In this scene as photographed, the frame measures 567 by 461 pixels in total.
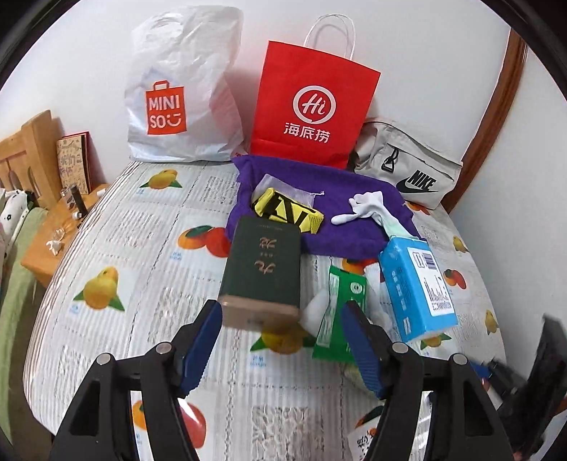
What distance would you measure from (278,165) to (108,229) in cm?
33.5

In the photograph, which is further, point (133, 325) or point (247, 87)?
point (247, 87)

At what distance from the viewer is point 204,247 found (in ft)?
0.964

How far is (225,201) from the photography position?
0.366 meters

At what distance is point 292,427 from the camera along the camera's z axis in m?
0.159

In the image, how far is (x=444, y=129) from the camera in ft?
1.698

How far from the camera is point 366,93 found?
0.368 metres

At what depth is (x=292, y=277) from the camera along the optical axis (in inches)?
8.69

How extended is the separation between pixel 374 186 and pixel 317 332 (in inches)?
14.85

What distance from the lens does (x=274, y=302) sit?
0.647 feet

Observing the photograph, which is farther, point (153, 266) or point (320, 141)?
point (320, 141)

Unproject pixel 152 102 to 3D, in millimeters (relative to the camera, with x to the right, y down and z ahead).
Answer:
(-231, -235, 298)

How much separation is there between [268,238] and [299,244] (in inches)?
1.44

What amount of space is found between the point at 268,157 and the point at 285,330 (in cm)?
32.8

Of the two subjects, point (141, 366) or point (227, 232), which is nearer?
point (141, 366)

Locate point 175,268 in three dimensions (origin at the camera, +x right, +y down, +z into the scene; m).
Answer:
(-0.140, 0.048, 0.261)

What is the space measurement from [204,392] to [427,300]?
29.2cm

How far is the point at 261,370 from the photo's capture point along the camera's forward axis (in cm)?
20.0

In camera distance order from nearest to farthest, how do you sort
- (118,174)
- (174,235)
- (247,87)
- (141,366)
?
(141,366)
(174,235)
(247,87)
(118,174)

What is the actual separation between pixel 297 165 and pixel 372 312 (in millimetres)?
314

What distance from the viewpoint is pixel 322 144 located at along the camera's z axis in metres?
0.457

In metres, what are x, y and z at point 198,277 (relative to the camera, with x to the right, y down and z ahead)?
(-0.108, 0.058, 0.262)

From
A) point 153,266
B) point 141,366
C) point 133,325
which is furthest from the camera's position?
point 153,266
